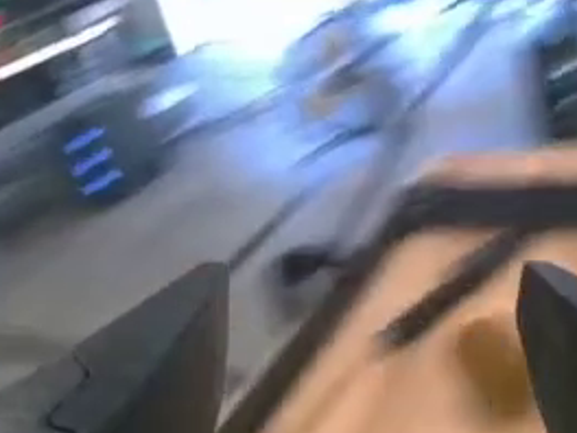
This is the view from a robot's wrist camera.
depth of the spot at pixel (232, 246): 2978 millimetres
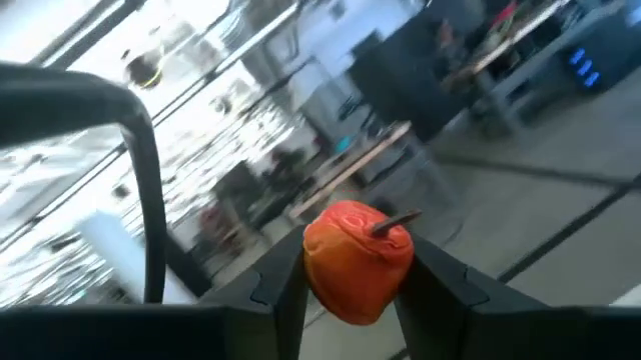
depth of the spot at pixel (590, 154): 2238 millimetres
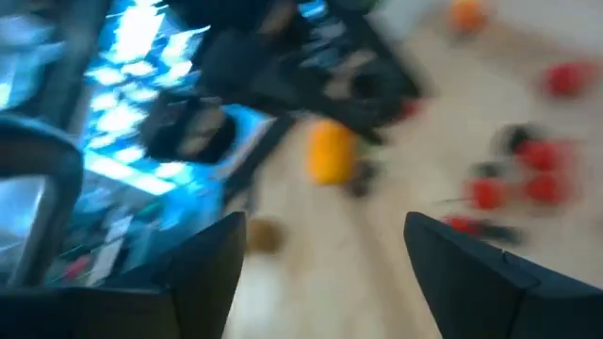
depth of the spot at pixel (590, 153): 198 millimetres
